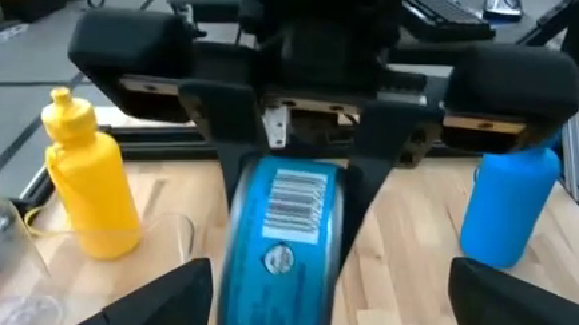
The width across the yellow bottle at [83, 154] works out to 3 inches.
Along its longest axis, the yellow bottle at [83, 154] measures 8 inches.
